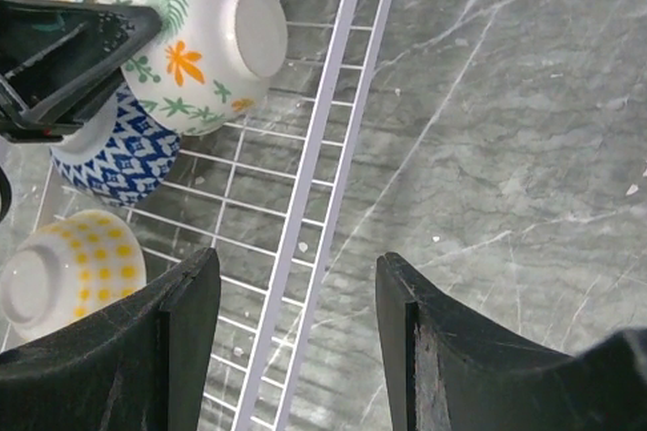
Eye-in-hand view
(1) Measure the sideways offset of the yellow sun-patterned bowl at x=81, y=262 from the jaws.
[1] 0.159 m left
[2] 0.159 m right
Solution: [1] 0.159 m left
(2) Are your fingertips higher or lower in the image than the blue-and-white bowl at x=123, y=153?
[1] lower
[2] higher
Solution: [1] lower
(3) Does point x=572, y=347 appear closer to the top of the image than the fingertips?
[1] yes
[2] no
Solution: [2] no
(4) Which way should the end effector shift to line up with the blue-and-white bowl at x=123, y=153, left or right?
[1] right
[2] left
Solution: [2] left
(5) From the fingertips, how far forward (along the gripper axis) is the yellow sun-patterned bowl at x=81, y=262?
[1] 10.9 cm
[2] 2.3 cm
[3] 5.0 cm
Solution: [1] 10.9 cm
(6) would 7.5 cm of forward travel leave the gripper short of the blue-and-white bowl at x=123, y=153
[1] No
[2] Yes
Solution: [2] Yes
